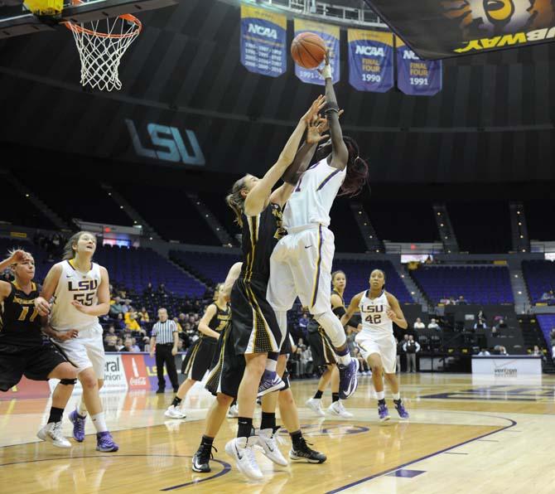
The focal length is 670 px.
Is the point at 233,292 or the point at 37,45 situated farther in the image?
the point at 37,45

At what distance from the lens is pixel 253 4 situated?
21.9m

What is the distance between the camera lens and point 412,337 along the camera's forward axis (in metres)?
25.1

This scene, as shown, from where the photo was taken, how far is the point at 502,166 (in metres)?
30.9

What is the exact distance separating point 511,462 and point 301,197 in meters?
2.49

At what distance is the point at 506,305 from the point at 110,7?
81.5 ft

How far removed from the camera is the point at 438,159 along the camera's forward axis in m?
31.0

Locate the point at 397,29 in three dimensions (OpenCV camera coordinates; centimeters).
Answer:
(178, -323, 1002)

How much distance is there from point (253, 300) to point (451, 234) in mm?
33884

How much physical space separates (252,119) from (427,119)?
7693 millimetres

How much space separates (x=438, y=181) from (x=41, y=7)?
2613cm

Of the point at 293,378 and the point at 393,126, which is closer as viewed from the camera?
the point at 293,378

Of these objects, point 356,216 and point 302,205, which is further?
point 356,216

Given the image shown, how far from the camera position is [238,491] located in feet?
13.5

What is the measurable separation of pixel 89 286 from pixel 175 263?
25.5 m

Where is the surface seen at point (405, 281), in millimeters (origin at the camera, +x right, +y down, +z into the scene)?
(6751, 1813, 35594)

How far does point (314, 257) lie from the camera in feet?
15.6

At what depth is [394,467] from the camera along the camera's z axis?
4.84m

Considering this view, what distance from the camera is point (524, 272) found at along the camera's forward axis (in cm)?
3531

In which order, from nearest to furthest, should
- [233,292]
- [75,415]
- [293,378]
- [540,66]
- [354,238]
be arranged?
[233,292] < [75,415] < [293,378] < [540,66] < [354,238]

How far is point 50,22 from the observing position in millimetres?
7625

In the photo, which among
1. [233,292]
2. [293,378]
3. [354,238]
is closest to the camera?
[233,292]

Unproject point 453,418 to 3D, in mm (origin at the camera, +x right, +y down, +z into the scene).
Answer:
(2193, 2131, 8406)
